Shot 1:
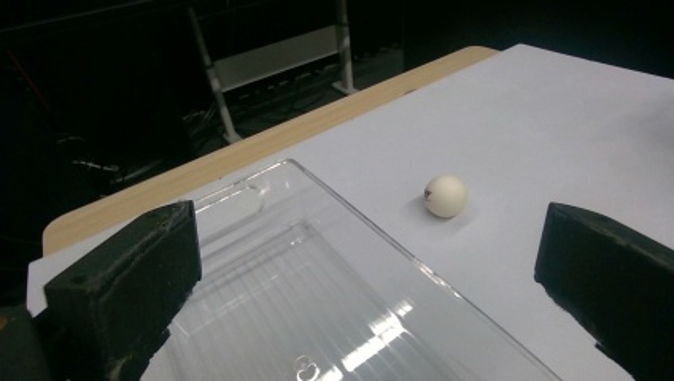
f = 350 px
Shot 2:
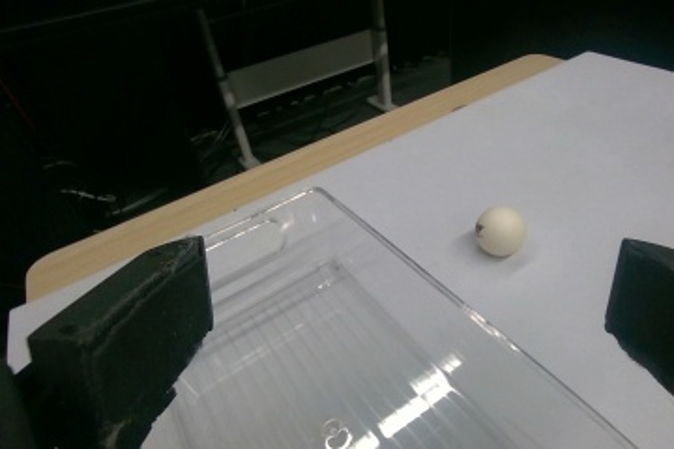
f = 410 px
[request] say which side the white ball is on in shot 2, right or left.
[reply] Right.
